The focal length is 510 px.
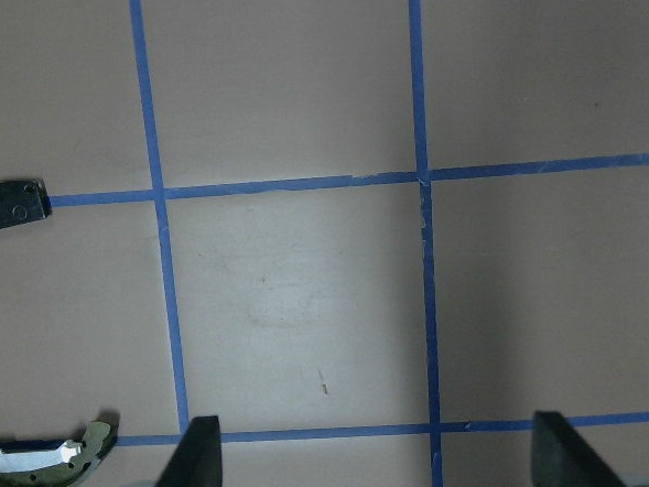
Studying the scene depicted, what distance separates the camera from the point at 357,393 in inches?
19.15

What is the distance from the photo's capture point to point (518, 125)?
0.437 meters

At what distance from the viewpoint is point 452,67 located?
43.2 centimetres

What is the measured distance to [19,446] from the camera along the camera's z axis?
1.691 feet

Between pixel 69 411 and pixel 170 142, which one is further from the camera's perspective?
pixel 69 411

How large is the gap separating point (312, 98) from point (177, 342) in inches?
10.21

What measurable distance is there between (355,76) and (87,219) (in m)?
0.276

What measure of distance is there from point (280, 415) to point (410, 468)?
13.6 cm

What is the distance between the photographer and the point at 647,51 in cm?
42.0

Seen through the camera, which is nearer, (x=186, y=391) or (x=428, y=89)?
(x=428, y=89)

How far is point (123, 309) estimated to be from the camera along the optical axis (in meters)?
0.487

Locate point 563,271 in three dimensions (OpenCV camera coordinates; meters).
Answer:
(0.216, 0.025, 0.455)

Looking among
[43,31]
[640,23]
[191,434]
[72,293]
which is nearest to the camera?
[191,434]

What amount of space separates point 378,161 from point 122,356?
0.305 m

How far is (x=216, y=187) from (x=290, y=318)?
0.455ft

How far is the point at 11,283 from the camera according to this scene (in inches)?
19.27

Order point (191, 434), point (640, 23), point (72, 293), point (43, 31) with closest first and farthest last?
point (191, 434)
point (640, 23)
point (43, 31)
point (72, 293)

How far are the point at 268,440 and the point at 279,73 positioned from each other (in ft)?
1.133

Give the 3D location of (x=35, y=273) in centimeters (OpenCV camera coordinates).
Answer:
(-27.2, 2.9, 48.6)

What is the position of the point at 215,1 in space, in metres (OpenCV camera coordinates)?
(-0.093, -0.207, 0.436)

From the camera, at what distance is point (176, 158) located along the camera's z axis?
460 mm

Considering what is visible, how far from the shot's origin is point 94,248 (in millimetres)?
479
